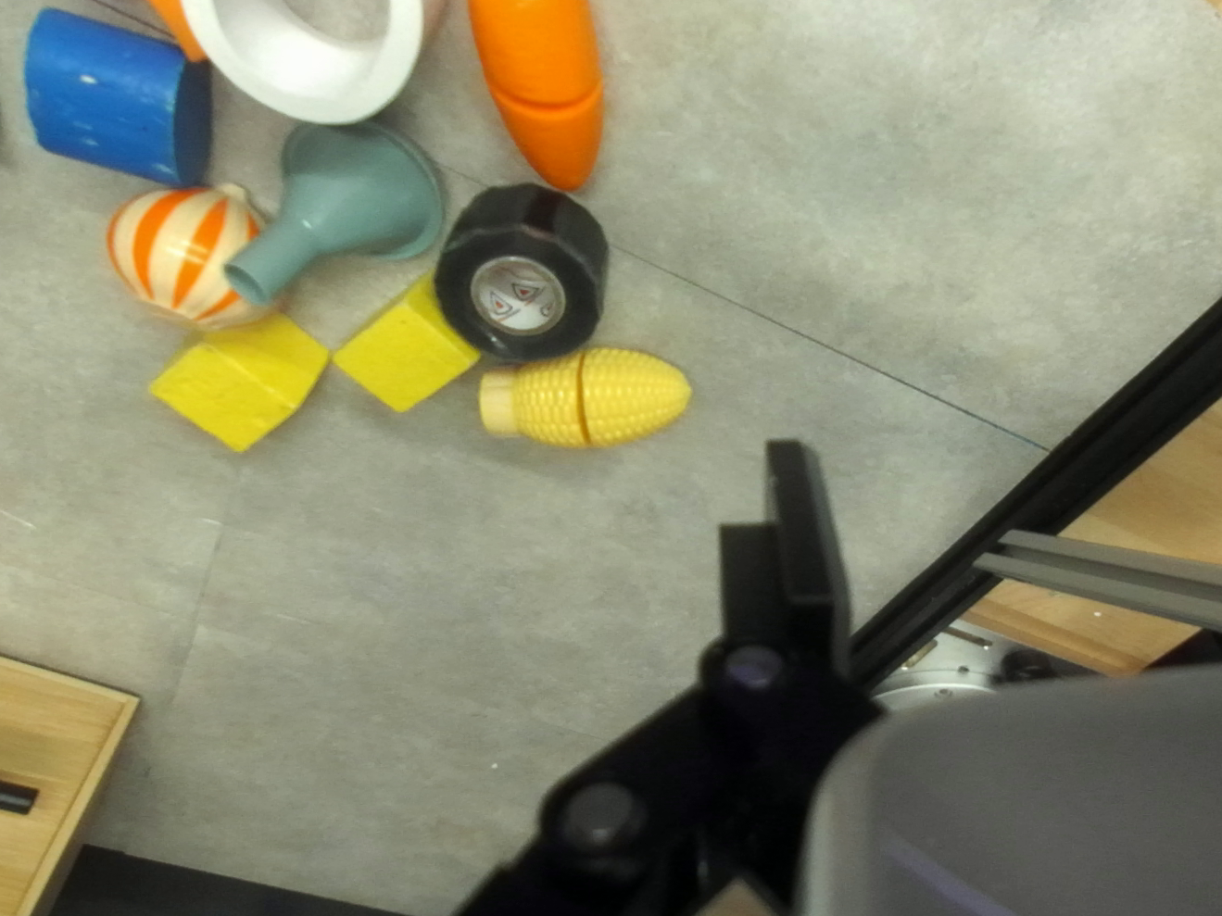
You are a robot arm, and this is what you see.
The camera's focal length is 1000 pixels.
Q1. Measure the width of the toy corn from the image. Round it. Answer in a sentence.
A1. I'd estimate 4 cm.

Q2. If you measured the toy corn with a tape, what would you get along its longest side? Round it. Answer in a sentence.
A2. I'd say 8 cm.

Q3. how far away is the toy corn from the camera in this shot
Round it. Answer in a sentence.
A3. It's 36 cm away.

